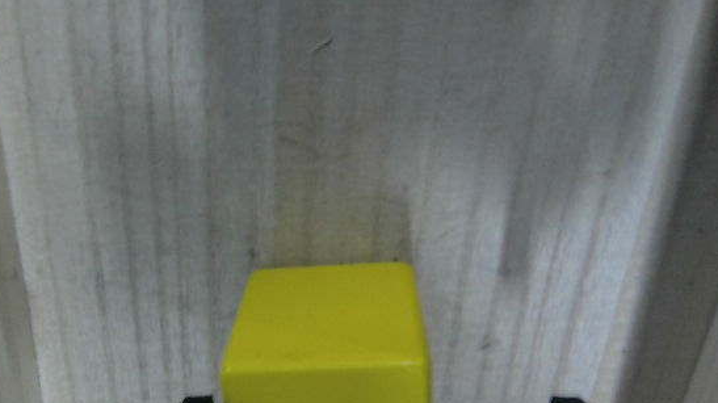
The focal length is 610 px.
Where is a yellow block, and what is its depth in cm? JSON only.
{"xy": [326, 376], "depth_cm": 13.2}
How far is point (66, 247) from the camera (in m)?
0.19
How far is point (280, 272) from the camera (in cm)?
17.9
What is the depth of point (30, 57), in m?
0.17
